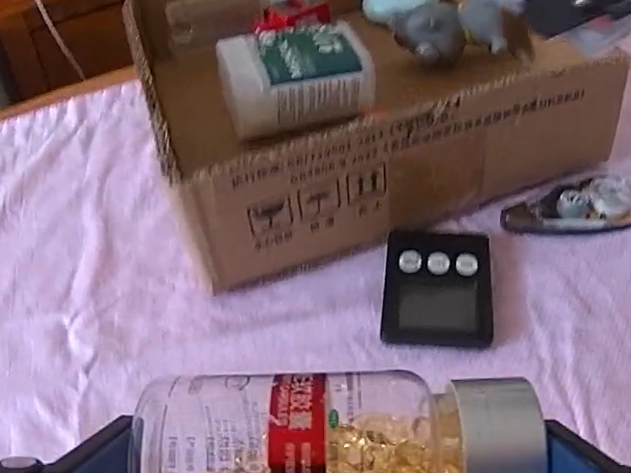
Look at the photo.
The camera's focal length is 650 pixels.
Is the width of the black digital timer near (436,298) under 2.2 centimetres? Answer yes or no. No
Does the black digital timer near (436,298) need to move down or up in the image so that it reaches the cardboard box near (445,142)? up
